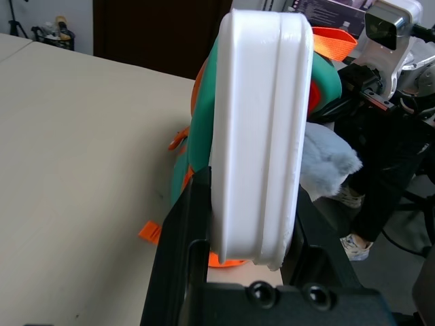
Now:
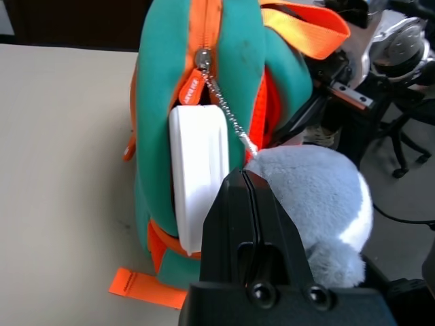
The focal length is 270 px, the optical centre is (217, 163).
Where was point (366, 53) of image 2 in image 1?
[395, 73]
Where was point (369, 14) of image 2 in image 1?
[397, 36]
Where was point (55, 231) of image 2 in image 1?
[104, 182]
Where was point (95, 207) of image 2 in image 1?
[139, 173]
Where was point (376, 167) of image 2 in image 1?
[404, 240]
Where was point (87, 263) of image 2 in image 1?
[124, 211]
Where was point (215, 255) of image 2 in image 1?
on the gripper
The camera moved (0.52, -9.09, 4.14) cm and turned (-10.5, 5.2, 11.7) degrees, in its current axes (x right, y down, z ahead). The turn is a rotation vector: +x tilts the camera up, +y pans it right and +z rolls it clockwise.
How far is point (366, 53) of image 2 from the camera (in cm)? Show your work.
Match in image 1: (395, 73)
Lens distortion: small
With the camera's turn undone = (395, 73) rotated by (10.5, -5.2, -11.7) degrees = (349, -14)
Shift in y = -14 - 53 = -67 px
Pixels from centre = -14 - 163 = -177 px
Depth = (focal length * move down - pixels from centre * move ahead) / shift = (270 * (-9.09) - (-177) * 4.14) / (-67) = (-2454.3 - (-732.78)) / (-67) = -1721.52 / (-67) = 25.7 cm
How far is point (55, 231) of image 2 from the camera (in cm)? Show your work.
Match in image 1: (104, 182)
Lens distortion: small
With the camera's turn undone = (104, 182) rotated by (10.5, -5.2, -11.7) degrees = (76, 159)
Shift in y = 159 - 231 = -72 px
Pixels from centre = 159 - 163 = -4 px
Depth = (focal length * move down - pixels from centre * move ahead) / shift = (270 * (-9.09) - (-4) * 4.14) / (-72) = (-2454.3 - (-16.56)) / (-72) = -2437.74 / (-72) = 33.9 cm
